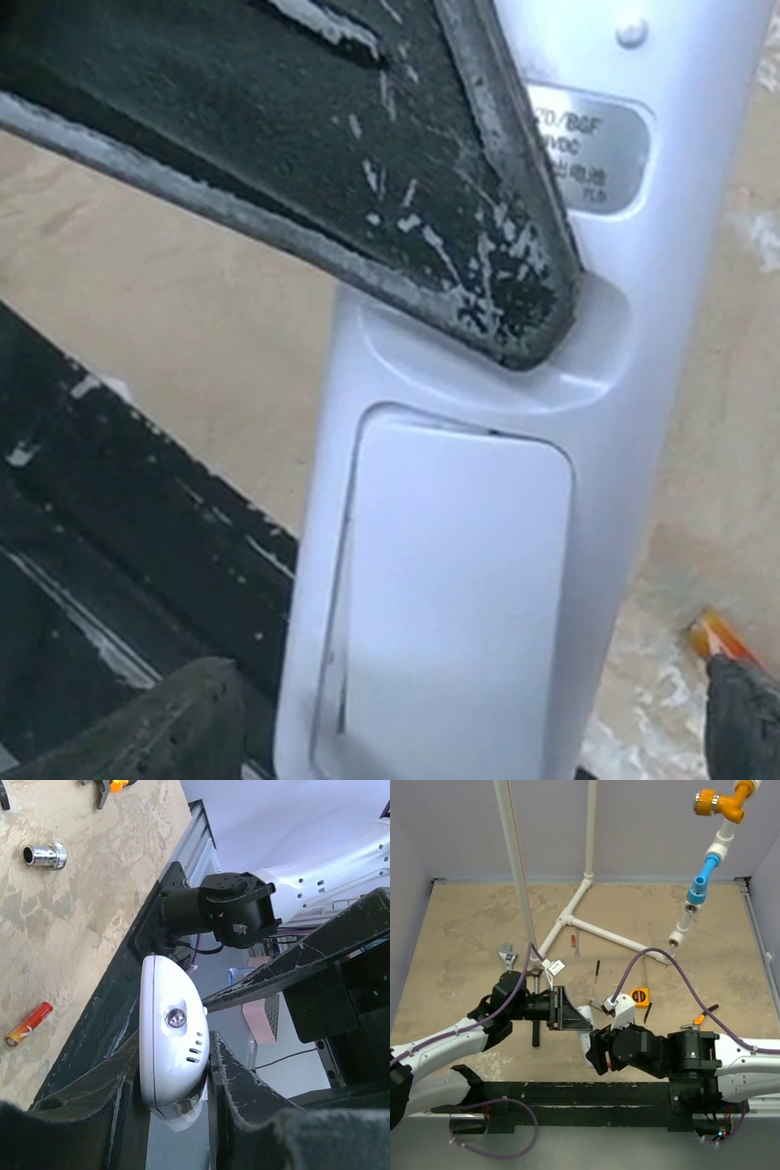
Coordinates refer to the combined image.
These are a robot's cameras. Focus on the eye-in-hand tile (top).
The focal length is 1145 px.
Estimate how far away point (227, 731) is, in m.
0.141
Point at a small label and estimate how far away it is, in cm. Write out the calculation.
Location: (606, 146)
Edge pixels: (581, 213), (593, 94)
Size in the image = sqrt((593 - 581)^2 + (213 - 94)^2) = 120 px
True size ≈ 1.3 cm
Distance from the camera = focal length * true size / size in the image = 1145 * 1.3 / 120 = 12.4 cm
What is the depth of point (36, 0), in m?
0.123
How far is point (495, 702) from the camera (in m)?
0.147
